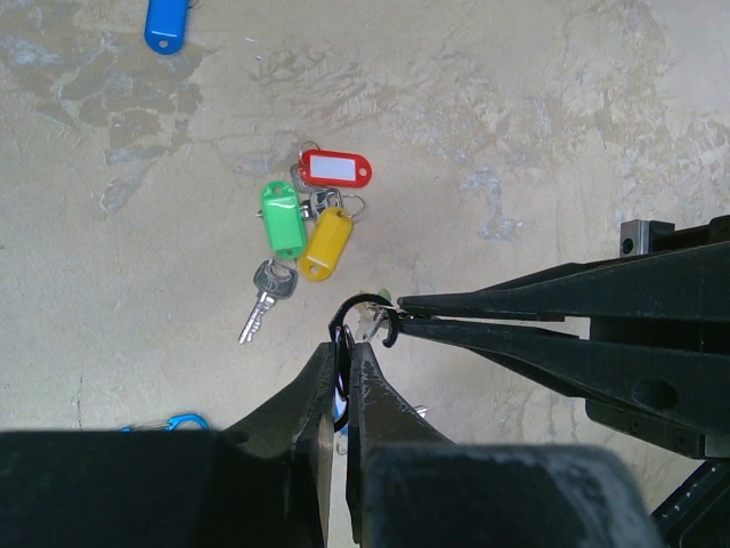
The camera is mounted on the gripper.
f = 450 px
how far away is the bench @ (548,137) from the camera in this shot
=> The bench @ (548,137) sits about 343 mm away.
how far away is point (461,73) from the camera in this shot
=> Point (461,73) sits about 326 mm away.
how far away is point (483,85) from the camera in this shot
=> Point (483,85) sits about 330 mm away.
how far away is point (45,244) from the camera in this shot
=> Point (45,244) sits about 237 mm away.
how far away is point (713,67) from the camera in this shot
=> Point (713,67) sits about 407 mm away.
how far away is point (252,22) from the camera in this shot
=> Point (252,22) sits about 283 mm away.
